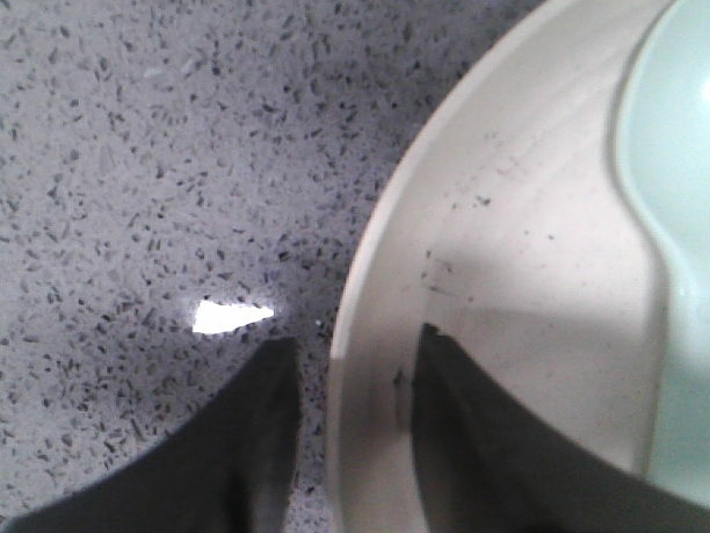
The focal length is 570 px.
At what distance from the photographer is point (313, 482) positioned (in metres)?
0.139

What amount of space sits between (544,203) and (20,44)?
12.8 cm

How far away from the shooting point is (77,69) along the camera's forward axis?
13.4 centimetres

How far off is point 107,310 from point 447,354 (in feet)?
0.275

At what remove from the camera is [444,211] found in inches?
4.74

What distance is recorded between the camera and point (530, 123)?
0.390 feet

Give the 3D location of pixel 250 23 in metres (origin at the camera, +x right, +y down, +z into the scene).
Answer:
(-0.024, -0.056, 0.130)

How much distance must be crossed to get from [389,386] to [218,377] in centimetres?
4.2

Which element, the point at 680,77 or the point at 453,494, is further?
the point at 680,77

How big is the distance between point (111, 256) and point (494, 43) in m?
0.103

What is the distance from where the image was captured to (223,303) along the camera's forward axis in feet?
0.448

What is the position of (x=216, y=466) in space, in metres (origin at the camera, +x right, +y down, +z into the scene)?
(-0.017, 0.025, 0.072)

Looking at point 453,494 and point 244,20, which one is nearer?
point 453,494

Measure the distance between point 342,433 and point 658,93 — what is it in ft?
0.315

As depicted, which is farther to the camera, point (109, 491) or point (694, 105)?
point (694, 105)

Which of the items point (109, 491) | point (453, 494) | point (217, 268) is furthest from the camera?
point (217, 268)

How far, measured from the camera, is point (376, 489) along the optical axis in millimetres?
125

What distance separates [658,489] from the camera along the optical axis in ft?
0.218

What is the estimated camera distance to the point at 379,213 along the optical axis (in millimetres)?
106

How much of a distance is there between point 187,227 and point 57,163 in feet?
0.114

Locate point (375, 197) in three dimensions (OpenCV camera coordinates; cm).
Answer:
(0.5, -1.6, 13.2)

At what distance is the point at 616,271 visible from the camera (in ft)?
0.420

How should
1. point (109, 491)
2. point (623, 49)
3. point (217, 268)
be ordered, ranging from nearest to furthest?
1. point (109, 491)
2. point (623, 49)
3. point (217, 268)
